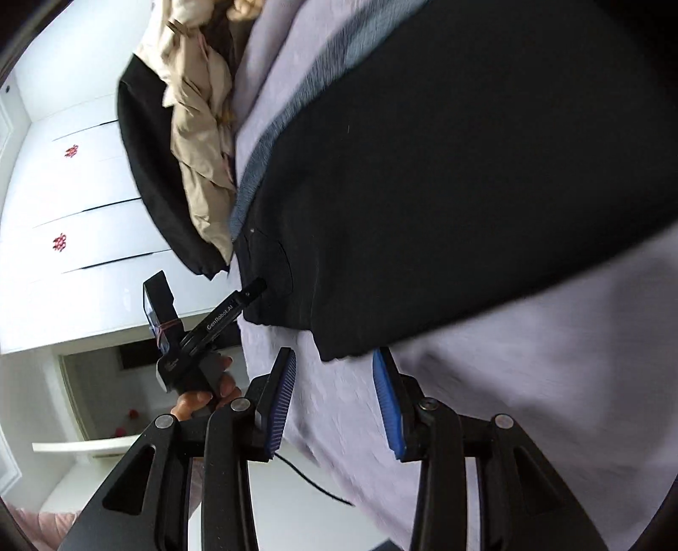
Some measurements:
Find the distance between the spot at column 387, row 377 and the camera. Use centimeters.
9.5

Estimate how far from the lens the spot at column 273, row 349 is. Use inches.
14.1

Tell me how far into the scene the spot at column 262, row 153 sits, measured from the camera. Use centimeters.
19.9

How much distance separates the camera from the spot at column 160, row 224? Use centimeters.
43.7

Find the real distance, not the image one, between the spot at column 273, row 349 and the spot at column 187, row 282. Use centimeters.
115.1

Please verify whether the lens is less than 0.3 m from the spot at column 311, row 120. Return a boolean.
True

